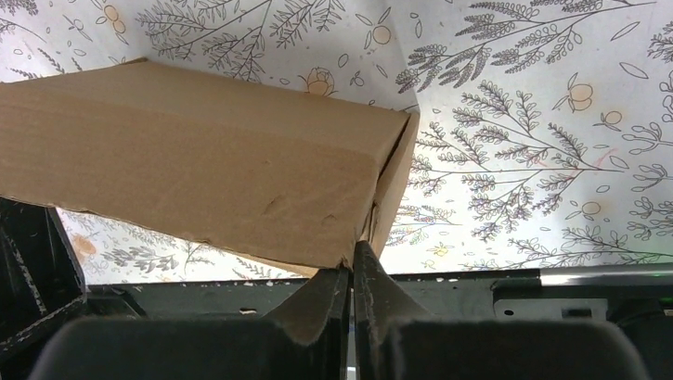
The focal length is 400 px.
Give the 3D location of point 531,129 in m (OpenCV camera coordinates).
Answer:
(0.101, -0.031, 0.202)

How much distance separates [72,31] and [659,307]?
1.314 feet

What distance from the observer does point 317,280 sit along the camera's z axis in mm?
101

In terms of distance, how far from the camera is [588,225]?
0.730 feet

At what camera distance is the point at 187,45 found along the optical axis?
246mm

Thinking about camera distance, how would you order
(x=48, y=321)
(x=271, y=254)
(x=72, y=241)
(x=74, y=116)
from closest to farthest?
1. (x=271, y=254)
2. (x=74, y=116)
3. (x=48, y=321)
4. (x=72, y=241)

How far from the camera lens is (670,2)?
0.154 m

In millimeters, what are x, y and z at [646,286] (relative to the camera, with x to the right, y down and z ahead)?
(186, 58, 228)

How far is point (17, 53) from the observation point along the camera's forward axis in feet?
0.986

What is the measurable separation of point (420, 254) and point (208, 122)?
182mm

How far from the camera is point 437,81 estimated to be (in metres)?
0.206

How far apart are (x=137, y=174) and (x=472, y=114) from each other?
16.0 centimetres

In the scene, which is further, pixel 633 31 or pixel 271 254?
pixel 633 31

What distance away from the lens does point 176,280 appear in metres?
0.420

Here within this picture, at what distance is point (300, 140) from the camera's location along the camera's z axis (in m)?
0.145

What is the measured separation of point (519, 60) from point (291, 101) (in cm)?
11.2

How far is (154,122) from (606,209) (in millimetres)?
228

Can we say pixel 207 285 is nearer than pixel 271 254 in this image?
No

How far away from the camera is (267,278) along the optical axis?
1.190 ft

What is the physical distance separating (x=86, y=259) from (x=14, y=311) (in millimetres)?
299

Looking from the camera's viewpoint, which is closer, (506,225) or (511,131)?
(511,131)

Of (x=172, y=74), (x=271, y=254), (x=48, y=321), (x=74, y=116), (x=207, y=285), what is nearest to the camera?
(x=271, y=254)

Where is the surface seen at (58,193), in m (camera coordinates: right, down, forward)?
(-0.099, 0.001, 0.146)
